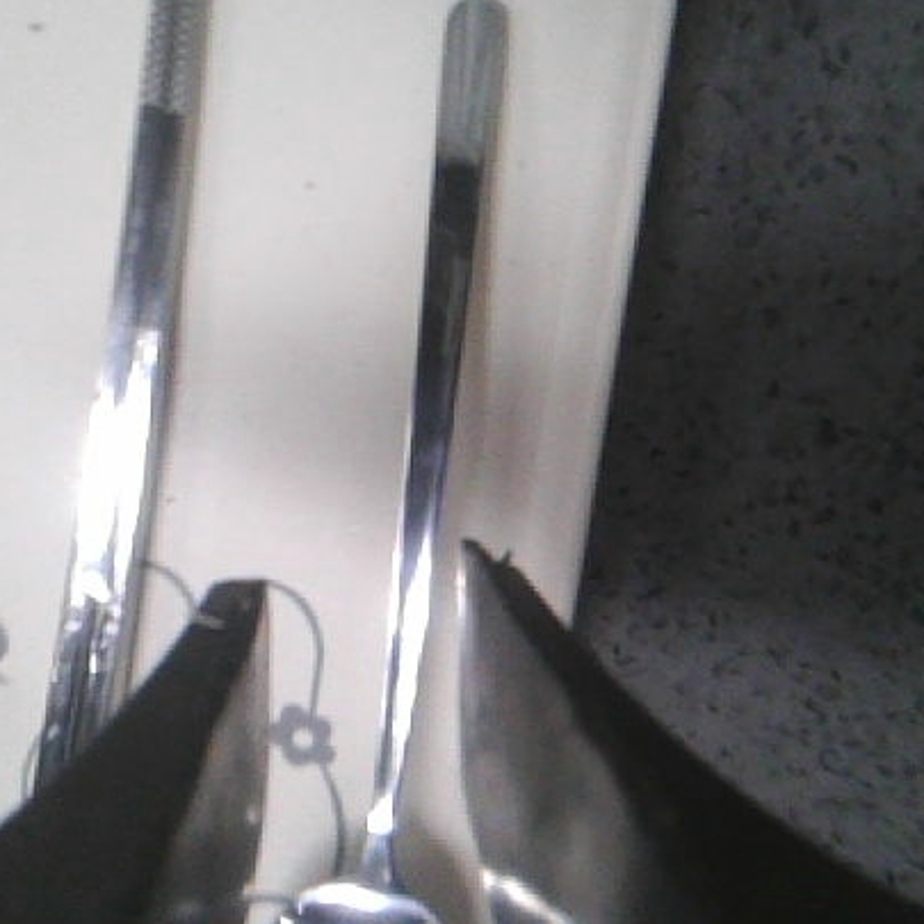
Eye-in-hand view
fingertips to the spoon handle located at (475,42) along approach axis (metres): 0.083
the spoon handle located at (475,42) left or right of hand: right
